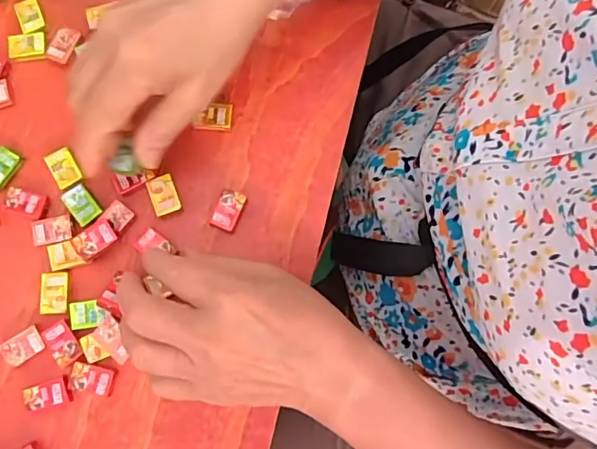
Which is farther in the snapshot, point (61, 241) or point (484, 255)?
point (61, 241)

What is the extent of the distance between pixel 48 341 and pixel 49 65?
185 millimetres

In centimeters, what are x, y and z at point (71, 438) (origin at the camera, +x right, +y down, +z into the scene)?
(-13.5, 12.7, 27.9)

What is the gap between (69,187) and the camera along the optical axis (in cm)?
30.3

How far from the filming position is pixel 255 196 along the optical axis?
31.9cm

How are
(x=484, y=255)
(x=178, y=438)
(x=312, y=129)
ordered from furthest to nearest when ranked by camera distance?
(x=312, y=129), (x=178, y=438), (x=484, y=255)

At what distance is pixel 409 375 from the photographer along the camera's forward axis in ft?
0.874

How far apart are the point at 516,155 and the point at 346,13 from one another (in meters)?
0.169

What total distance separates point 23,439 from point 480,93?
328 millimetres

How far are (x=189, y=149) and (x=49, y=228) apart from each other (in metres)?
0.103

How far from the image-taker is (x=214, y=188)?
318mm

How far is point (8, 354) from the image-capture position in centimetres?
27.9

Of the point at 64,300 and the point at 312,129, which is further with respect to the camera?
the point at 312,129

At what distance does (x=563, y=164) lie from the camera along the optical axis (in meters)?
0.227

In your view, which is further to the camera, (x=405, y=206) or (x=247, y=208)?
(x=405, y=206)

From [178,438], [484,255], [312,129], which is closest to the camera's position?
[484,255]

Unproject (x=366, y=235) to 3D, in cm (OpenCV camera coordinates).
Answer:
(5.2, 0.8, 38.7)

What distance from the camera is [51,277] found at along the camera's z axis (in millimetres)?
290

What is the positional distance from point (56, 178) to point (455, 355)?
29.4 centimetres

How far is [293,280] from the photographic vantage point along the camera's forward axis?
27.3 centimetres

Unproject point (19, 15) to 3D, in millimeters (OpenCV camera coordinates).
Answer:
(-196, -147, 324)

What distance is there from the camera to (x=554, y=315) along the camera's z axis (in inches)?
8.54

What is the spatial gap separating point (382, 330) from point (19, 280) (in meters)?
0.262
